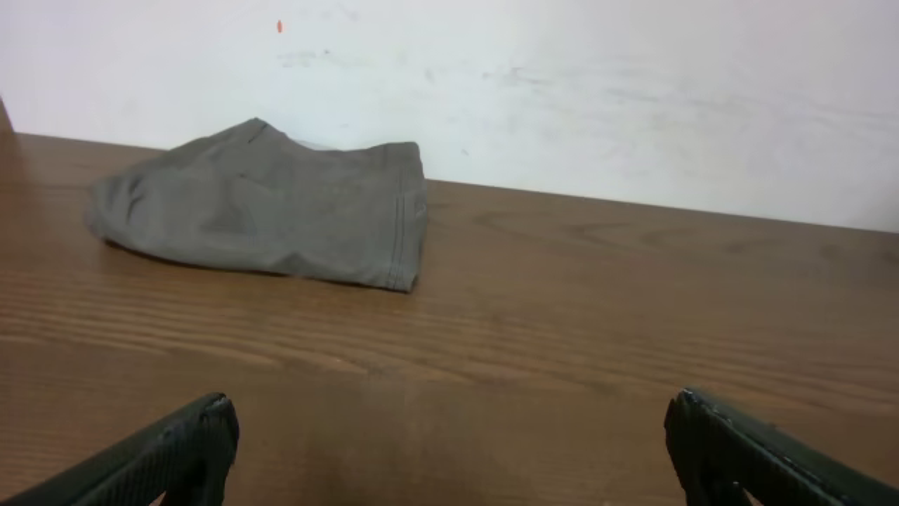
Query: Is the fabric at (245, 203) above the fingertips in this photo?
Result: Yes.
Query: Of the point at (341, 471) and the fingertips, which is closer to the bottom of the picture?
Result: The point at (341, 471) is nearer the bottom of the picture than the fingertips.
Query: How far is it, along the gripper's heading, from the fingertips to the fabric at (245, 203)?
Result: About 33.4 cm.
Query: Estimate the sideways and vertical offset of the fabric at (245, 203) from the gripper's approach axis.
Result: It's 19.6 cm left and 7.3 cm down.
